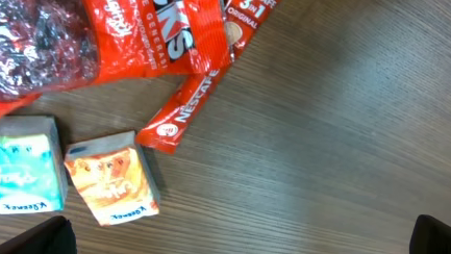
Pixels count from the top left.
Query: Where, right or left, would the teal tissue pack be in a top-bottom flipped copy of the picture?
Result: Left
Query: As a diptych made by cutting this image in two, which panel shows the teal tissue pack, left or right?
Result: Left
